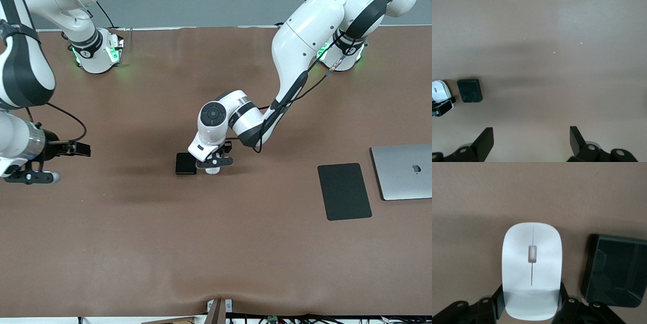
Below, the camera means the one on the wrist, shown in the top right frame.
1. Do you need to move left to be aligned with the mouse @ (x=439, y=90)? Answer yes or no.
Yes
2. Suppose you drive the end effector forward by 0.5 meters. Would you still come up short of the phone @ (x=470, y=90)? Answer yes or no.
No
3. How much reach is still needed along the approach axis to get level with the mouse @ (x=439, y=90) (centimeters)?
Around 28.2 centimeters forward.
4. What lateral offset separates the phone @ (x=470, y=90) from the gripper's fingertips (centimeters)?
Roughly 22.9 centimeters left.
